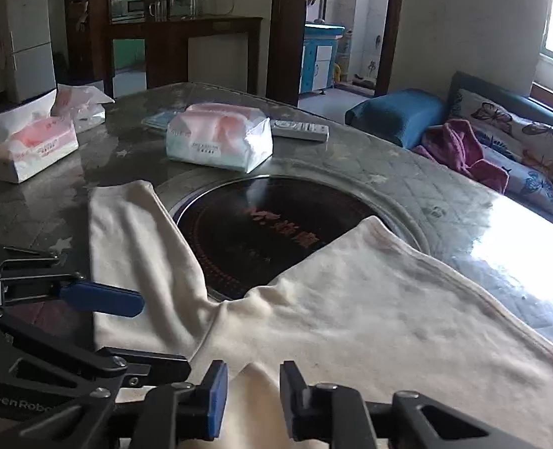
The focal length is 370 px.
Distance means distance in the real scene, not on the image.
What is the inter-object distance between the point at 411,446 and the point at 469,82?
76.41 inches

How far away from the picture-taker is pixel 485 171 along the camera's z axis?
123.1cm

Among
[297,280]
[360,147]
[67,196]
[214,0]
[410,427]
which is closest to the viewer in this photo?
[410,427]

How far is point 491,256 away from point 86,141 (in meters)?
0.60

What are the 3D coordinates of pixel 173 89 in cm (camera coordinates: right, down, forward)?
(-23.2, -32.2, 80.9)

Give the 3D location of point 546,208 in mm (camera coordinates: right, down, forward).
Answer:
(1120, -114, 1249)

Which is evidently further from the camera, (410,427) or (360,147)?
(360,147)

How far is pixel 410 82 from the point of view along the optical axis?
73.09 inches

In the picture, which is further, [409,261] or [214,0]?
[214,0]

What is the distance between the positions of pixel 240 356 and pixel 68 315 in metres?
0.14

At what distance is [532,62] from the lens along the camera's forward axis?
1.41 meters

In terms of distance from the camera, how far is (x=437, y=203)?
458 millimetres

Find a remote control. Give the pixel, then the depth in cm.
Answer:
(301, 129), 57.9 cm

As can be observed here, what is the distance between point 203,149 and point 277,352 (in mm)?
294

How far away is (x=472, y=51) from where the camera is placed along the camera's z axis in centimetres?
157.6

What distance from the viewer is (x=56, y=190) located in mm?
411

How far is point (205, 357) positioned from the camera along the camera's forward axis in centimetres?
22.7

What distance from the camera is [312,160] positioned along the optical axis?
518 mm
